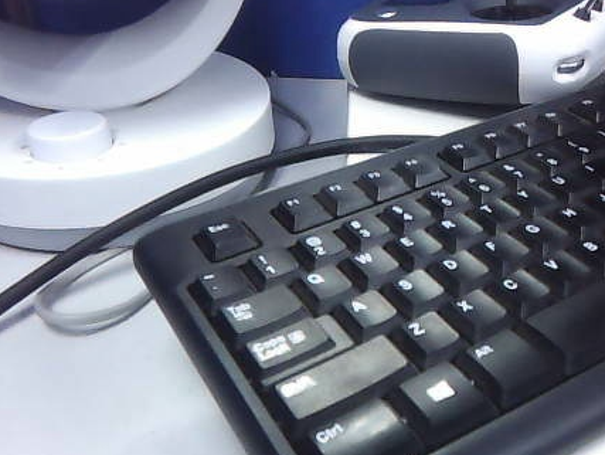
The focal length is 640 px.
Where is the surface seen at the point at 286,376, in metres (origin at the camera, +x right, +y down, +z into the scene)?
(-0.004, 0.041, 0.176)

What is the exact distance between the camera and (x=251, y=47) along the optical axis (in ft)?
1.856

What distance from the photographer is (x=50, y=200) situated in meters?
0.336

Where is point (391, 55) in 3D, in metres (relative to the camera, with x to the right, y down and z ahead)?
(0.050, -0.096, 0.362)

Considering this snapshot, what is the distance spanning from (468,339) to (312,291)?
0.166 feet

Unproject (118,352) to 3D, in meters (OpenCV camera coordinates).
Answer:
(-0.078, 0.054, 0.284)

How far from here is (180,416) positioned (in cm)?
25.1

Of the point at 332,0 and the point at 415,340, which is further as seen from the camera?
the point at 332,0

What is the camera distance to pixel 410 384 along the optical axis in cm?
16.9

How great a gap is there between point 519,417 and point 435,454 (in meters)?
0.026

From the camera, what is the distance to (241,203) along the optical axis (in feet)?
0.818

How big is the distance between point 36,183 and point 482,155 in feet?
0.706

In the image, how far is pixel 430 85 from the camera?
0.358 metres

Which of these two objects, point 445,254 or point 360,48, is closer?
point 445,254

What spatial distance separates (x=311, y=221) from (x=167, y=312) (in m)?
0.059

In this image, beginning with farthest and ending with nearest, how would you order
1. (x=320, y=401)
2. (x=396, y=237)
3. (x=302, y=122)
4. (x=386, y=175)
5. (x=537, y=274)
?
(x=302, y=122) > (x=386, y=175) > (x=396, y=237) > (x=537, y=274) > (x=320, y=401)

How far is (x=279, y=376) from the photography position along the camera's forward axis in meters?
0.176

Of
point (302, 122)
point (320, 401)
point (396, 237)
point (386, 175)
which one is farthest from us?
point (302, 122)

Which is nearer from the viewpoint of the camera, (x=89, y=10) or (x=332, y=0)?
(x=89, y=10)

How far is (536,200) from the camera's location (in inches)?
9.33

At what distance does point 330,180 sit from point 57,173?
150 mm

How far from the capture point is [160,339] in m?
0.288

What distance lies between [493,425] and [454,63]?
232mm
